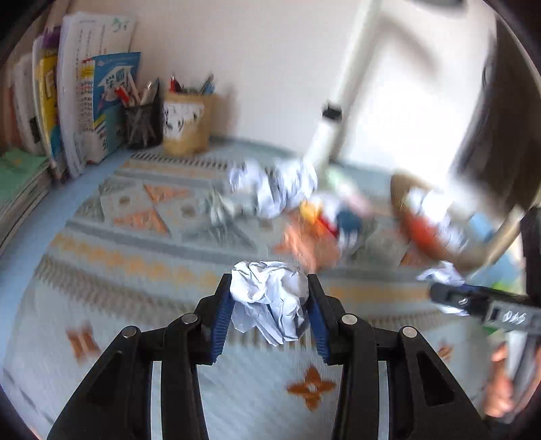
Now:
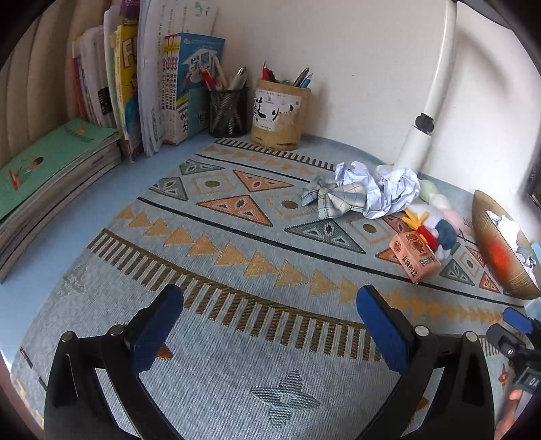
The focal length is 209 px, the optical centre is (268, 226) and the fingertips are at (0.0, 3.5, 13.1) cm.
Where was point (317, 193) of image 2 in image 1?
[211, 201]
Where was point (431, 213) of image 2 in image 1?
[330, 202]
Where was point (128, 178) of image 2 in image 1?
[59, 203]
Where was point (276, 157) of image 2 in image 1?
[184, 166]
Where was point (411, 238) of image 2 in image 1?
[307, 229]
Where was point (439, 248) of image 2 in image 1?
[341, 235]
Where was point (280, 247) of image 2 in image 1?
[176, 254]
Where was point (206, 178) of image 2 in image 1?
[120, 197]
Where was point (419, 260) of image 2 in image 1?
[312, 251]
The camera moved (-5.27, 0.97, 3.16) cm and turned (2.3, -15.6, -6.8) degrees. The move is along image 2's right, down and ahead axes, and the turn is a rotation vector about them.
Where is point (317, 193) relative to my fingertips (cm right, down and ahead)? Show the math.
Match in image 1: (211, 201)
Lens distortion: too large to triangulate
Depth by eye ≈ 24.0 cm
Right of the camera ≈ 5.8 cm
Down from the camera ≈ -3.9 cm
Offset = (right, down, depth) - fingertips = (5.8, -3.9, 24.0) - (0.0, 3.5, 13.1) = (5.8, -7.4, 10.9) cm
Would closing now pinch that exact spot? no
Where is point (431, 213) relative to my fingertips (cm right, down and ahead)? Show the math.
Match in image 1: (330, 202)
Lens distortion: too large to triangulate
Depth by eye ≈ 20.3 cm
Right of the camera ≈ 20.4 cm
Down from the camera ≈ -1.7 cm
Offset = (right, down, depth) - fingertips = (20.4, -1.7, 20.3) - (0.0, 3.5, 13.1) = (20.4, -5.2, 7.2) cm
Would closing now pinch that exact spot? no
